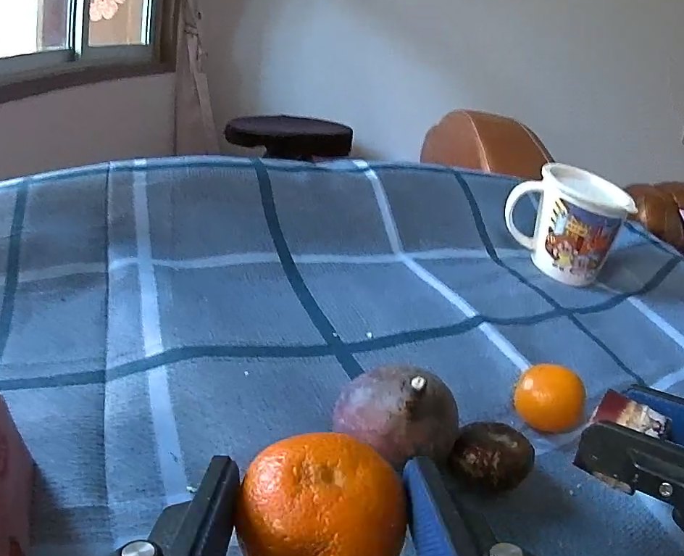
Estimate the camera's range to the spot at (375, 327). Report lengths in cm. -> roughly 28.1 cm
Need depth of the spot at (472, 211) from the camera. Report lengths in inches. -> roughly 17.2 in
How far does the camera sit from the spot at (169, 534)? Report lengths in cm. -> roughly 7.4 cm
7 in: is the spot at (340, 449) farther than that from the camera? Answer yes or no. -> no
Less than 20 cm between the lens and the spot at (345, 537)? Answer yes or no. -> yes
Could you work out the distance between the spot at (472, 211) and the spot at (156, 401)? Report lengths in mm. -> roughly 352 mm
